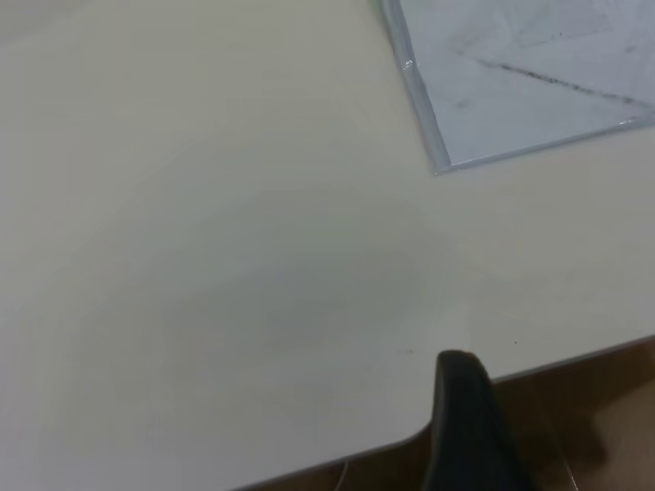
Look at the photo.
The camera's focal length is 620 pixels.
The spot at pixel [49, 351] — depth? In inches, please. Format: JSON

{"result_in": 18.0}

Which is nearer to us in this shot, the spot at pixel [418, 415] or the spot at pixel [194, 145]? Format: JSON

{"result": "spot at pixel [418, 415]"}

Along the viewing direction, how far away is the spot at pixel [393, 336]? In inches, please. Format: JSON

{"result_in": 17.8}

